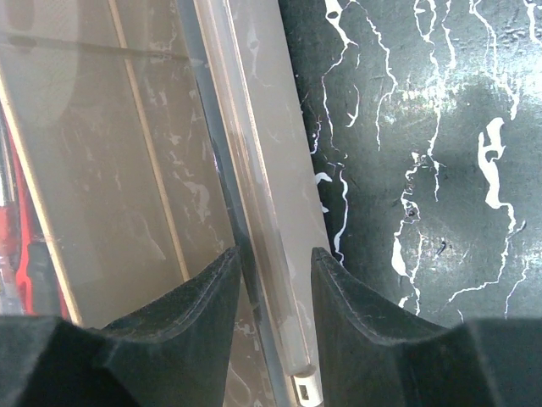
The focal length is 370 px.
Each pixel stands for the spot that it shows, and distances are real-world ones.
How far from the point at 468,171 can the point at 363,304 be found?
16.9 centimetres

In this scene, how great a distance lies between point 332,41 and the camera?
23.9 cm

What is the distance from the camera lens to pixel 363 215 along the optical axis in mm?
255

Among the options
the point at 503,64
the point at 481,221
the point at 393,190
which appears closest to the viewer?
the point at 503,64

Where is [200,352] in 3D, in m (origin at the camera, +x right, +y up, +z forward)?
(-0.015, -0.032, 0.080)

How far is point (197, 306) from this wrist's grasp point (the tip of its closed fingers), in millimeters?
64

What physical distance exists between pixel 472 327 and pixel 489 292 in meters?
0.231

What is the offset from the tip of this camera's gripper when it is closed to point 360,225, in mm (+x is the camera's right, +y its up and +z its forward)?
(68, 4, 109)

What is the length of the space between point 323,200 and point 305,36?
11.3cm

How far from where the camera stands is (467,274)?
23.0 cm

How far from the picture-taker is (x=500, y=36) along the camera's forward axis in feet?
0.639

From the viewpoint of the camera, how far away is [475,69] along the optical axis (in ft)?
0.669

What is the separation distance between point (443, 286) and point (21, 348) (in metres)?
0.251

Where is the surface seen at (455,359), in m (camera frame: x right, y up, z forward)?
(0.018, -0.015, 0.035)

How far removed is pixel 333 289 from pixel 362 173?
0.538 feet

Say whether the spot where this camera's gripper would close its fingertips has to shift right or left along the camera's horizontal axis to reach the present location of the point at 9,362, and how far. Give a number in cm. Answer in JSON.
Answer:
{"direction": "left", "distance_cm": 1.8}

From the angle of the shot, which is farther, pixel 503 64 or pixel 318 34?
pixel 318 34

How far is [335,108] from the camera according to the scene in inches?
9.77

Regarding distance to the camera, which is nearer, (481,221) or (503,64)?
(503,64)

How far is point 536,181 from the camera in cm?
20.2

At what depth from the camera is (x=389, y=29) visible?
0.725 feet

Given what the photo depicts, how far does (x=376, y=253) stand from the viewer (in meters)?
0.257

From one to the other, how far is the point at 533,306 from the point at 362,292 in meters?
0.186

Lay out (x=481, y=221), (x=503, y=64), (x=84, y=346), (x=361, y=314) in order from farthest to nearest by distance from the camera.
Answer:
(x=481, y=221) > (x=503, y=64) > (x=361, y=314) > (x=84, y=346)

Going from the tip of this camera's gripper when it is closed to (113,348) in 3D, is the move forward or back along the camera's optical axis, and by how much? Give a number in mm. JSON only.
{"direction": "back", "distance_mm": 106}

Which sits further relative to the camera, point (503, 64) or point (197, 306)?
point (503, 64)

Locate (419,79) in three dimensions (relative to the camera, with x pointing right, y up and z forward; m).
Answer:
(0.090, 0.075, 0.219)
